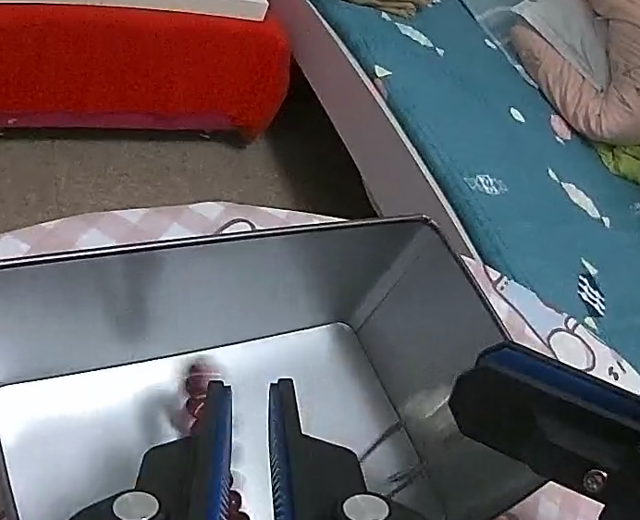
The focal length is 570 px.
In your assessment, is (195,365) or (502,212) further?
(502,212)

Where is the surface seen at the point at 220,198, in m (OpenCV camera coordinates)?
(-0.225, -0.140, 1.284)

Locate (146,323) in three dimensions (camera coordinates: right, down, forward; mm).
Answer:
(-52, 19, 166)

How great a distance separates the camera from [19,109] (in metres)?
1.033

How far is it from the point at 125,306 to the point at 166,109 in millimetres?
1138

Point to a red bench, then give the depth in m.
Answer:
(101, 71), 1.046 m

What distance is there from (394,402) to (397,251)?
0.201 feet

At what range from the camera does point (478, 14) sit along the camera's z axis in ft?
4.972

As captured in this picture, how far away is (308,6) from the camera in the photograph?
1.213 metres

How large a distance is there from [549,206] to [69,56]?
0.955 metres

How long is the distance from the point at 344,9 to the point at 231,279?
1156 millimetres

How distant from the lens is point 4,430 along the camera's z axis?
0.151 metres

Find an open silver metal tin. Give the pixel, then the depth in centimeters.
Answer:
(177, 290), 15.8 centimeters

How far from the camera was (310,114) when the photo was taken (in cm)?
164.0

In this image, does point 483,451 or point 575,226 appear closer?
point 483,451

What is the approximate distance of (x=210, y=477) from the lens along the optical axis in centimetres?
8.8

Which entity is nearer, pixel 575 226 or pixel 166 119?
pixel 575 226

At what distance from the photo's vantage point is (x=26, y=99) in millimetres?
1019

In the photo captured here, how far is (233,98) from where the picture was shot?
4.115ft

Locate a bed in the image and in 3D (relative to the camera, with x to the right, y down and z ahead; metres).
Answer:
(574, 191), at (0.527, -0.139, 1.093)
